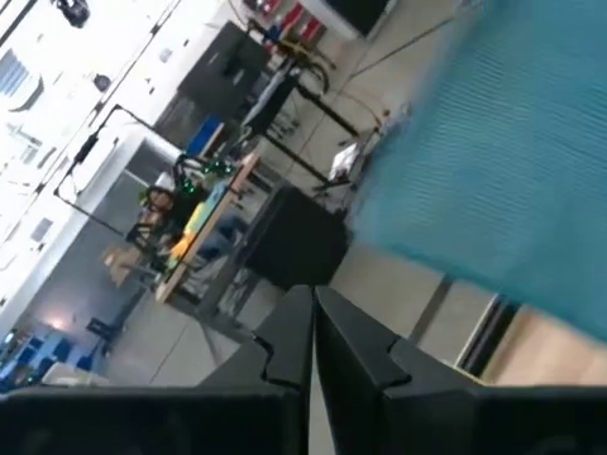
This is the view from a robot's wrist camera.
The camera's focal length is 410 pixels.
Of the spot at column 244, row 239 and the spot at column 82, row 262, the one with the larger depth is the spot at column 82, row 262.
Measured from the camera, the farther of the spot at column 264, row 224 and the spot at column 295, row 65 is the spot at column 295, row 65.
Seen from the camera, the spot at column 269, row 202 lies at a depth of 274 centimetres.
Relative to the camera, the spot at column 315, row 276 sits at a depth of 266 centimetres.
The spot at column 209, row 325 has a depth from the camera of 290 centimetres.
